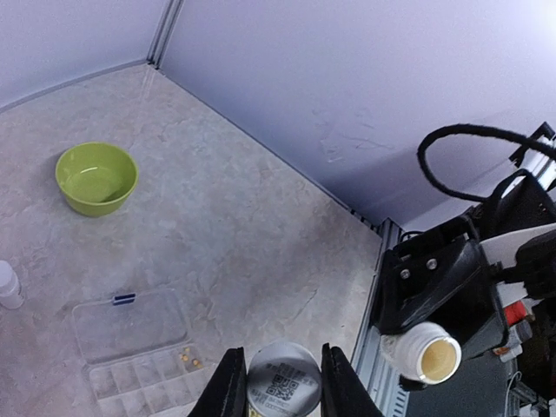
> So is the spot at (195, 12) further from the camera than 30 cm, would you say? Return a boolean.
true
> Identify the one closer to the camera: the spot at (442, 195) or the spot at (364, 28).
spot at (364, 28)
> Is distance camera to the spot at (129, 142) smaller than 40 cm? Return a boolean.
false
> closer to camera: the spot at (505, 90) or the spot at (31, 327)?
spot at (31, 327)
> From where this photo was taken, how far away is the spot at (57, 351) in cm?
24
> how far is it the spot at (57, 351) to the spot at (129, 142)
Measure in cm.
35
